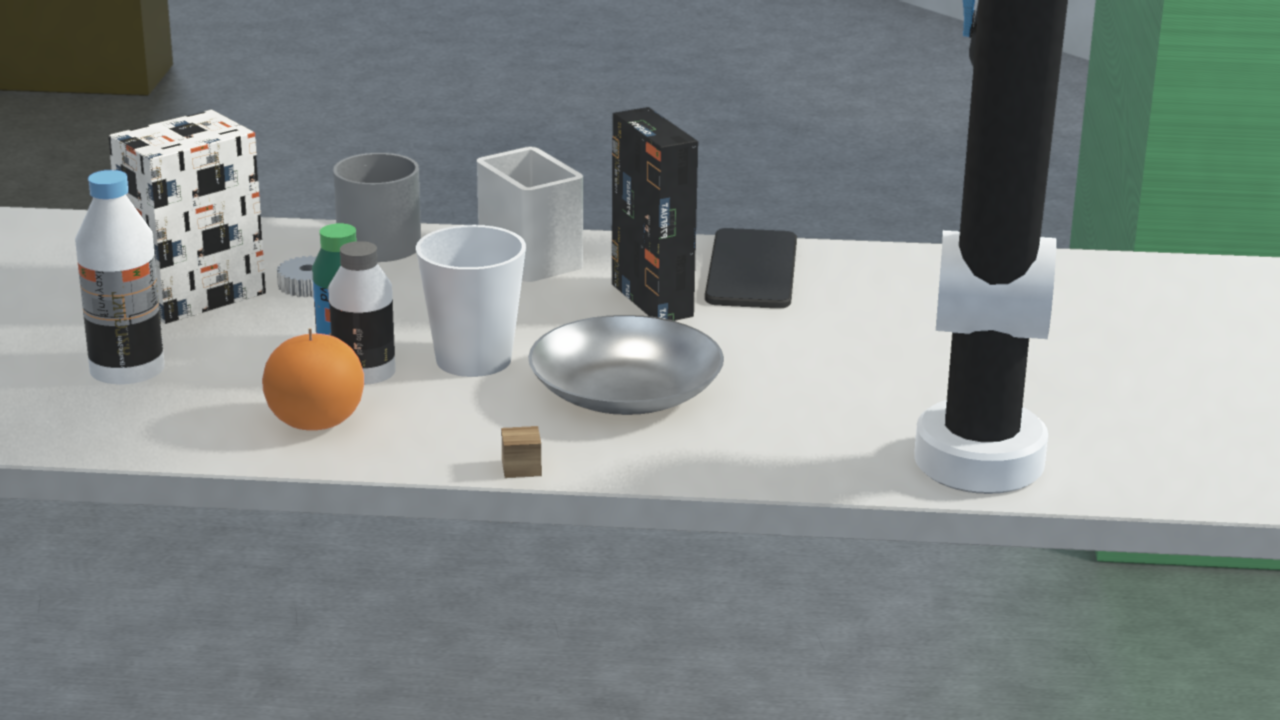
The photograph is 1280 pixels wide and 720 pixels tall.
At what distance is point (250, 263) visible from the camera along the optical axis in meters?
1.976

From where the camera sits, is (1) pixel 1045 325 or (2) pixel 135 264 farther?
(2) pixel 135 264

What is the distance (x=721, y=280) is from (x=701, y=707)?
2.547 feet

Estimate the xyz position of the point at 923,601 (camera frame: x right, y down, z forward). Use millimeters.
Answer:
(360, 307, 2837)

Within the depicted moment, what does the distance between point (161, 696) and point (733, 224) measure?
1.612 meters

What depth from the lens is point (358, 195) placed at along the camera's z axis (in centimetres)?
203.6

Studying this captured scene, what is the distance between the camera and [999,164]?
1554 mm

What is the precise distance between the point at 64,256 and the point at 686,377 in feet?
2.046

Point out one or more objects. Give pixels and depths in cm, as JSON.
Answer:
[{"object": "box", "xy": [654, 213], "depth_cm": 191.3}, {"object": "cup", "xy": [472, 296], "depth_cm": 181.3}]

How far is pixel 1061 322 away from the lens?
1.964 meters

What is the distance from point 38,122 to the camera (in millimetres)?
4338

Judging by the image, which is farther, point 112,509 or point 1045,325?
point 112,509

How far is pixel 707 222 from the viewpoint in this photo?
3930 mm

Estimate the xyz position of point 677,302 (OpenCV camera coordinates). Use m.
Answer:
(0.033, -0.050, 1.951)

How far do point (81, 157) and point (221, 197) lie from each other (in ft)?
7.732

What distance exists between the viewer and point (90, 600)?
9.245ft

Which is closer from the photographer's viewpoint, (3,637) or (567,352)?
(567,352)

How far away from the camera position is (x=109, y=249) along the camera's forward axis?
1.785 meters
